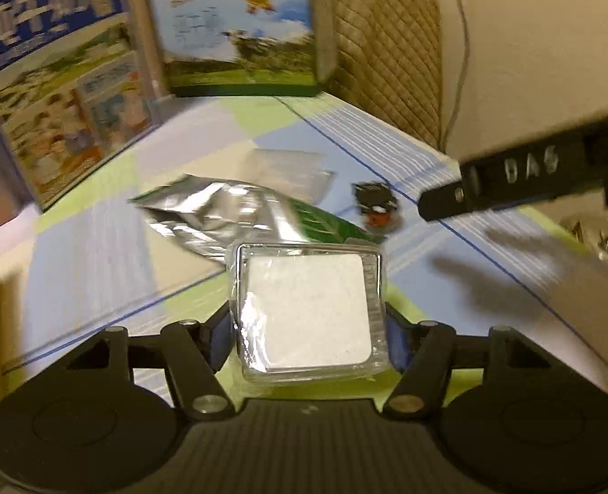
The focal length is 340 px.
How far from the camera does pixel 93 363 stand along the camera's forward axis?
7.6cm

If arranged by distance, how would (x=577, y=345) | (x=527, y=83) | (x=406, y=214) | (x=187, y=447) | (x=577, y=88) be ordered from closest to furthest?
(x=187, y=447), (x=577, y=345), (x=406, y=214), (x=577, y=88), (x=527, y=83)

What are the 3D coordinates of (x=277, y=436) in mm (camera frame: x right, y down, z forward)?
(-5, 34, 54)

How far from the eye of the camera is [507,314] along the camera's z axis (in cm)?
19.4

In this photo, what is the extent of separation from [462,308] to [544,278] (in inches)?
3.07

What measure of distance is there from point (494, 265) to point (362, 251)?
14.0cm

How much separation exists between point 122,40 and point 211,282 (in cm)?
34.9

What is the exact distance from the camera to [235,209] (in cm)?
23.6

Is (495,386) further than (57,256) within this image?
No

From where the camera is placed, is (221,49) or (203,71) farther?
(203,71)

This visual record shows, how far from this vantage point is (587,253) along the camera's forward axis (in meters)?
0.213

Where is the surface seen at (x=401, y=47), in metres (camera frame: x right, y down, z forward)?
(0.226, -0.461, 0.663)

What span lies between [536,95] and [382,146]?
530 mm

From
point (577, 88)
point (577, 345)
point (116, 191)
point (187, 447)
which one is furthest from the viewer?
point (577, 88)

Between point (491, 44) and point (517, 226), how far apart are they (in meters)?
0.624

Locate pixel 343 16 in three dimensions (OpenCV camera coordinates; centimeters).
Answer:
(7.9, -46.0, 55.9)

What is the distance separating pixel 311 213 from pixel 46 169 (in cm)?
33.7

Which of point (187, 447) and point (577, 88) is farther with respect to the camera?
point (577, 88)

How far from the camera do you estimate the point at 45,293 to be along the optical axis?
243 millimetres

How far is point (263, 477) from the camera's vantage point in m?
0.044

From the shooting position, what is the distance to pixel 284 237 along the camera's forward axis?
22.2cm

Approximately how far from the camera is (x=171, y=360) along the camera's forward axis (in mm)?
79

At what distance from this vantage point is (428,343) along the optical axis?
8.8 centimetres
